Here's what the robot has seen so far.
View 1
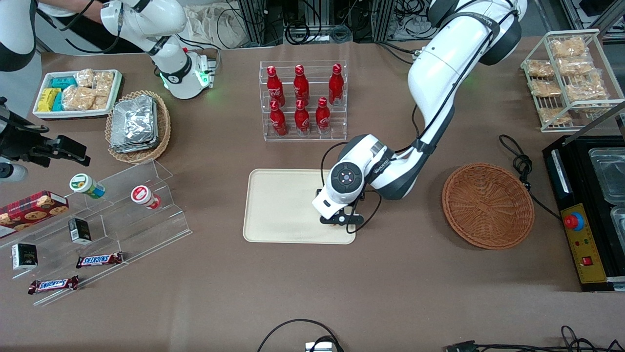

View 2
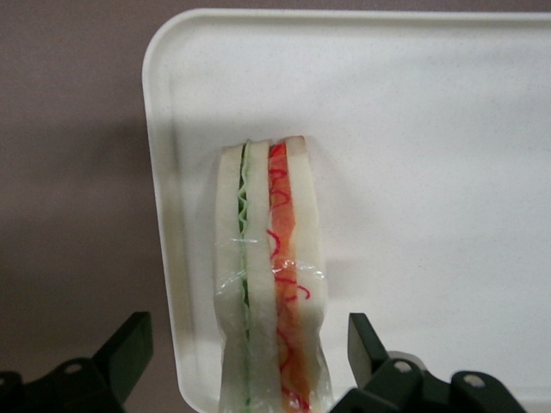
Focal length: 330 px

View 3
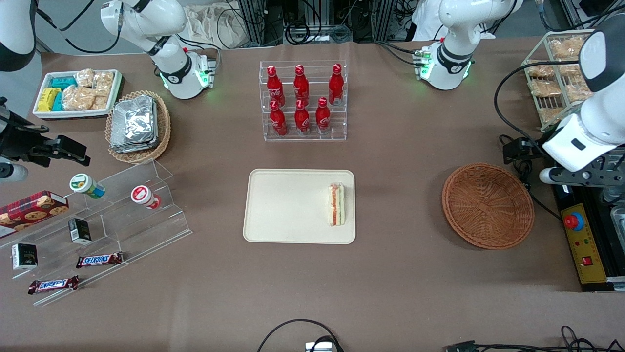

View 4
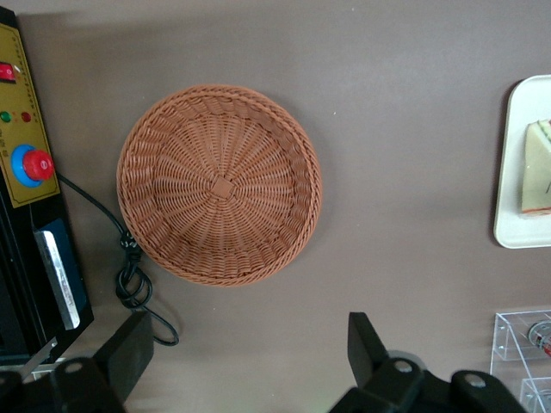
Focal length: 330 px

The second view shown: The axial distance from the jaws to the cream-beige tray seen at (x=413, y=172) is 0.045 m.
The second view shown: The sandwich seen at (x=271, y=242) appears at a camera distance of 0.156 m.
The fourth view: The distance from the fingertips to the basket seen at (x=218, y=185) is 0.363 m.
